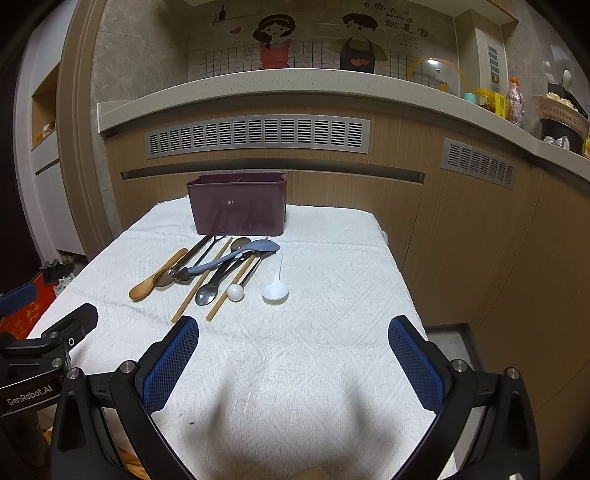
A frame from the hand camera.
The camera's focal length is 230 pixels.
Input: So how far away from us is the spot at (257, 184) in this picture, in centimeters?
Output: Its depth is about 37.2 centimeters.
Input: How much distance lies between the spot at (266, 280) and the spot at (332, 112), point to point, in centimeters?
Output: 38.1 centimeters
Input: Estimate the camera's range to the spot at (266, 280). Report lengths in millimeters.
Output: 320 millimeters from the camera.
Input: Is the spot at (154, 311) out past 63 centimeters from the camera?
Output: Nope
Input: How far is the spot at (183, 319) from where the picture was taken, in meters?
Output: That's 0.099 meters.
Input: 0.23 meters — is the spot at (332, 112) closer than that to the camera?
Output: Nope
